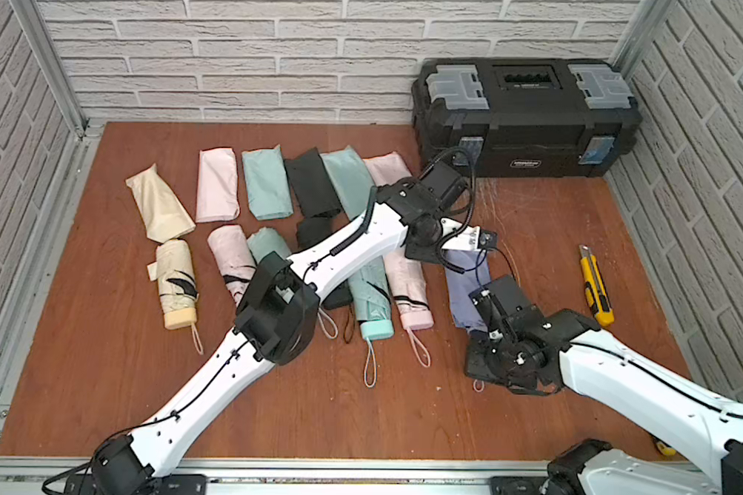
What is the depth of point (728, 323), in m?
0.859
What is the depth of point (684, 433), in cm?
47.6
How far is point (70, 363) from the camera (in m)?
0.886
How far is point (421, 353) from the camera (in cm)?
88.9
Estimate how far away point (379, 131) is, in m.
1.235
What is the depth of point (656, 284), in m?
1.035
